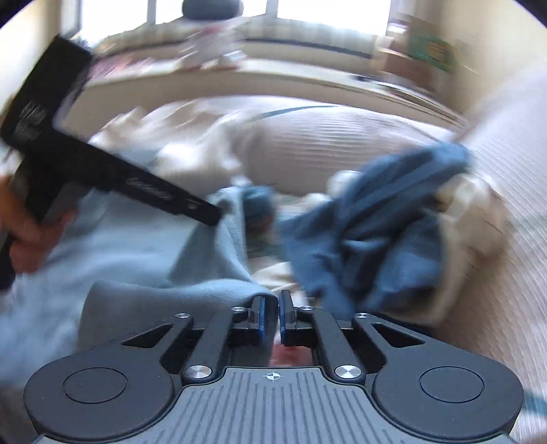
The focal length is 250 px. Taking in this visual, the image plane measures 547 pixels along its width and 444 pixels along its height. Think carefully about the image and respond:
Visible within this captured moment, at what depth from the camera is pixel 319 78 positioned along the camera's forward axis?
59.0 centimetres

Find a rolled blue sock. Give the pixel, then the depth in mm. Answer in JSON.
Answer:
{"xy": [258, 203], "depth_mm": 276}

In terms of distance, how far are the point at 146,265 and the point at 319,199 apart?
22.5 centimetres

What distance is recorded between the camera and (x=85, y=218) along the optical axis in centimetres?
25.2

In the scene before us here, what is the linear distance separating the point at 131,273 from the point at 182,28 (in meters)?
1.268

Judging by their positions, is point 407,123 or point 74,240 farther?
point 407,123

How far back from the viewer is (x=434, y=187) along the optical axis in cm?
15.9

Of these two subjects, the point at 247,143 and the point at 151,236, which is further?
the point at 247,143

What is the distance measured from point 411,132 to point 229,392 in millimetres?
500

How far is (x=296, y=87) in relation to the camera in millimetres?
587

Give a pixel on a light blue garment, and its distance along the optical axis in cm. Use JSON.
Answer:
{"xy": [144, 260], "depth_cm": 24.2}

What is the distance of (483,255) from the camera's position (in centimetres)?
16.0

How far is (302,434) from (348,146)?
0.405 m

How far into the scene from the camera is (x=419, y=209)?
0.517 feet

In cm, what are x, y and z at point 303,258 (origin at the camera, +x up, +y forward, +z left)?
(-2.3, 26.5, -2.9)

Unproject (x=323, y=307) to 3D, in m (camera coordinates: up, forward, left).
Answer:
(-0.065, 0.223, -0.044)

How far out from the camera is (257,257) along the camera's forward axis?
0.899 feet

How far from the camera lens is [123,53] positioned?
91.9cm

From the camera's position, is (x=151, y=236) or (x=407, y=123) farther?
(x=407, y=123)
